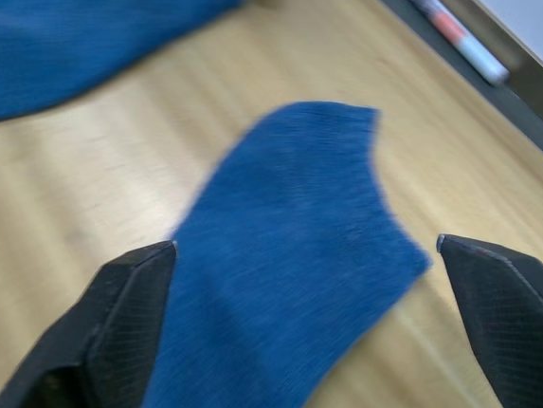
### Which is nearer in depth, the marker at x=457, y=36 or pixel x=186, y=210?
pixel x=186, y=210

